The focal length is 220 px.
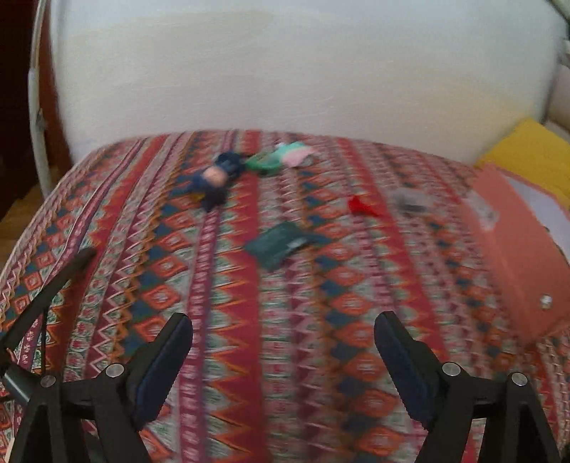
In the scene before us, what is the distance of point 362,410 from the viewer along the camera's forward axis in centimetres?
15.1

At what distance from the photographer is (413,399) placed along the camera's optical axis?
0.054 meters

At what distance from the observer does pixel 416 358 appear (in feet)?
0.213

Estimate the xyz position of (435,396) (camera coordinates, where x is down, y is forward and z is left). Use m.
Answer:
(0.050, 0.047, -0.048)

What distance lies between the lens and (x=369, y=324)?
212mm

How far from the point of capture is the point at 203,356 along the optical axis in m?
0.174

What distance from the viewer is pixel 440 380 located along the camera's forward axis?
0.167 feet

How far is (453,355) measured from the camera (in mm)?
183

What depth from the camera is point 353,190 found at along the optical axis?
14.01 inches

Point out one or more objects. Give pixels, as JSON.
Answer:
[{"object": "red patterned woven bedspread", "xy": [249, 356]}]

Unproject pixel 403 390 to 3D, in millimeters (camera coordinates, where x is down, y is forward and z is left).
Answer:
(56, 62, -44)
